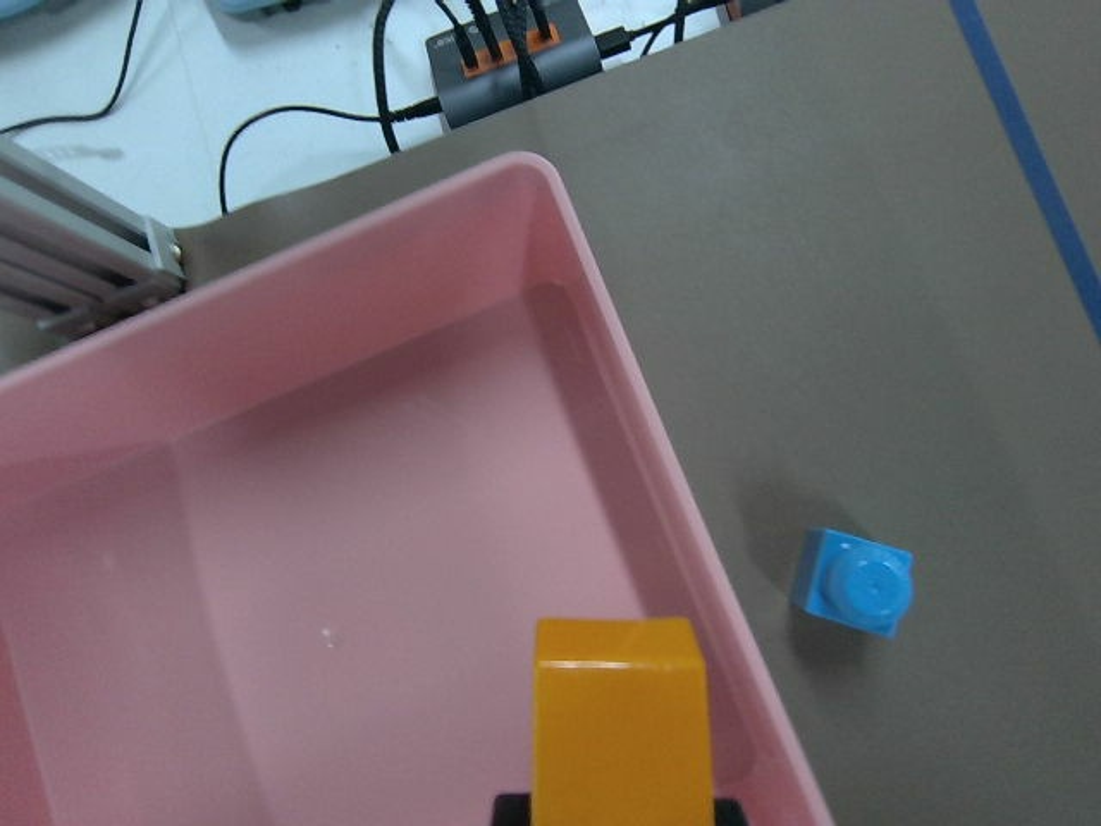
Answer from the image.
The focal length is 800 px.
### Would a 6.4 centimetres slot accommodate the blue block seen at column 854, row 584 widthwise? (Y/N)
Y.

